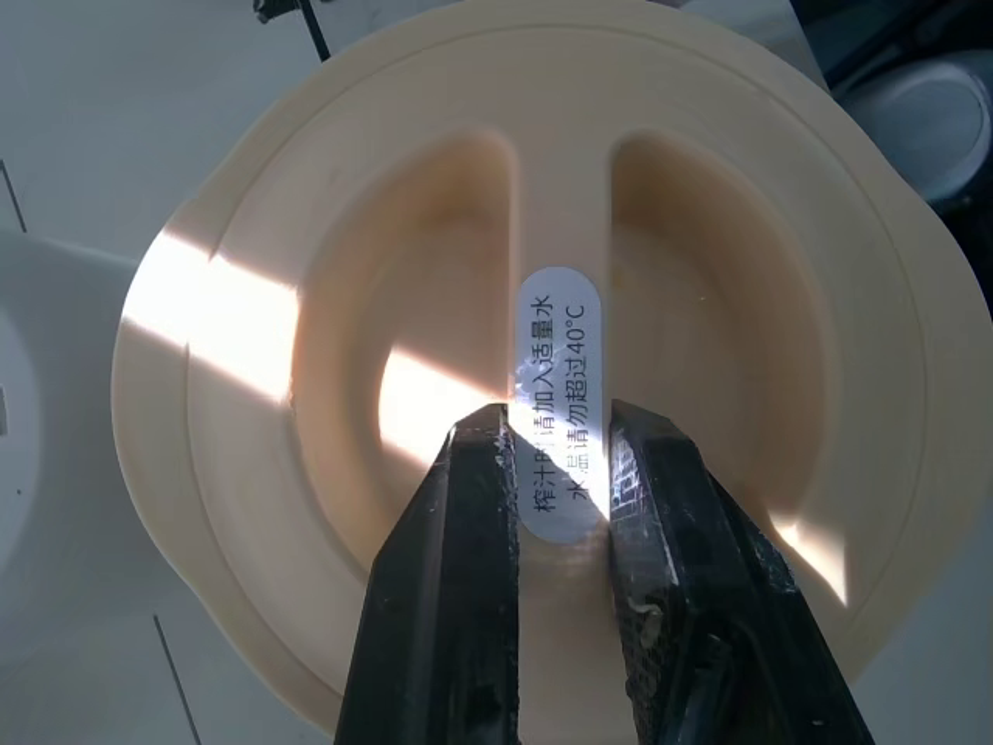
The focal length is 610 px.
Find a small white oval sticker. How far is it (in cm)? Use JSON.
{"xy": [556, 407], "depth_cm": 9.1}
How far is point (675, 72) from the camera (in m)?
0.11
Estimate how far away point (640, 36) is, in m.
0.11
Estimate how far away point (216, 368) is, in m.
0.10
